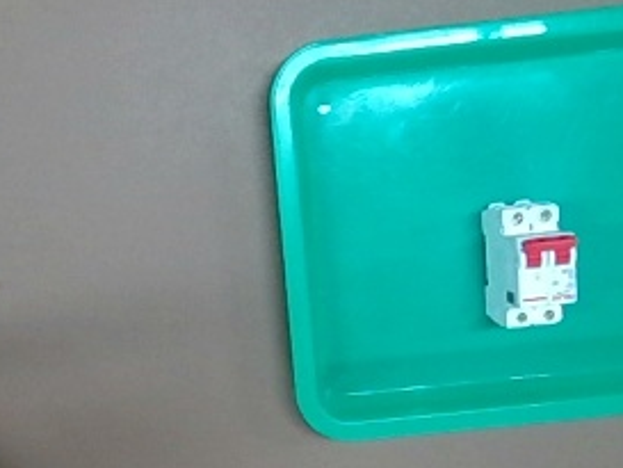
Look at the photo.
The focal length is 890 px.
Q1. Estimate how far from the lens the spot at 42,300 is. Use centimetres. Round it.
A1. Approx. 60 cm.

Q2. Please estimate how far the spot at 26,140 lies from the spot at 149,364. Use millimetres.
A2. Approx. 176 mm.

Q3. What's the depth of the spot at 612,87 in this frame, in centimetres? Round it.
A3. Approx. 64 cm.

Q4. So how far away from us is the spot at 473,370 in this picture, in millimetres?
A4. Approx. 640 mm.

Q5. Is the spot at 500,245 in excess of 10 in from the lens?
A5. Yes.

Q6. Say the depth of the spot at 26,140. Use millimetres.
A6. Approx. 588 mm.

